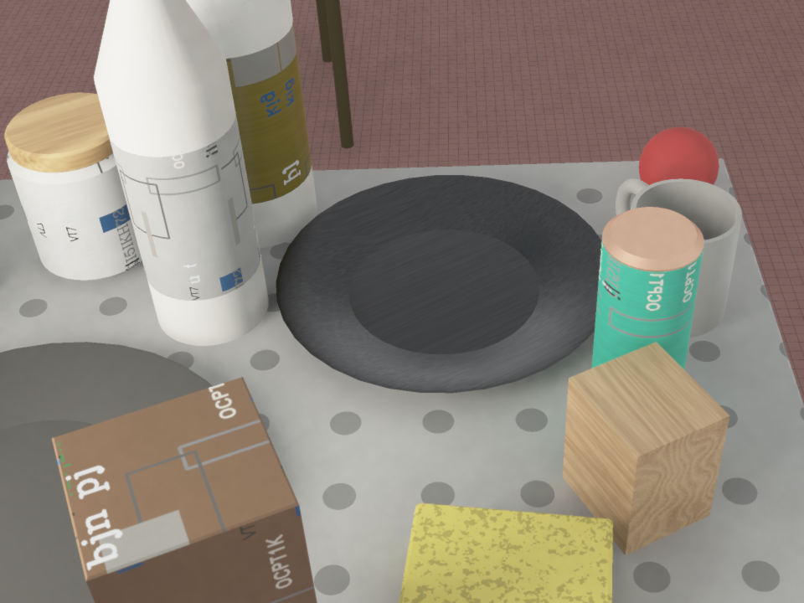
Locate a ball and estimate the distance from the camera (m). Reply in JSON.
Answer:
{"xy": [678, 157], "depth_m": 0.794}

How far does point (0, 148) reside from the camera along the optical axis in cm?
251.5

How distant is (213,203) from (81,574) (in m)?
0.23

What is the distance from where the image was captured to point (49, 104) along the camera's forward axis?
0.78m

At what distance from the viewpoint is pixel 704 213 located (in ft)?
2.40

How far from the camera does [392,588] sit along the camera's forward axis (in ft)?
1.96

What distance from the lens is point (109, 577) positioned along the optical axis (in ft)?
1.25

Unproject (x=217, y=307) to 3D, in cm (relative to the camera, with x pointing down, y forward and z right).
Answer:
(0.4, 72.8, -11.9)

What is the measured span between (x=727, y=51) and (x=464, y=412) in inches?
86.53

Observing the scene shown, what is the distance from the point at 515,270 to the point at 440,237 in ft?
0.21

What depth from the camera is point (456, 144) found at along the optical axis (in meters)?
2.43

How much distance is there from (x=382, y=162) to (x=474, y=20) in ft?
2.13

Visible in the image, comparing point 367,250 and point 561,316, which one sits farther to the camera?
point 367,250

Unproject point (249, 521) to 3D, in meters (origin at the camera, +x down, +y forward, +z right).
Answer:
(0.076, 0.391, -0.053)

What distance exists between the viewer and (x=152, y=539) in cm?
38.6

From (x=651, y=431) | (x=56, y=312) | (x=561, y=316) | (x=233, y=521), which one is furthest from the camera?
(x=56, y=312)

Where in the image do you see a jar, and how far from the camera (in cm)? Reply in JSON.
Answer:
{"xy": [71, 188], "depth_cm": 74.5}

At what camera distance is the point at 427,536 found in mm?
578

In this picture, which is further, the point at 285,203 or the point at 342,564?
the point at 285,203
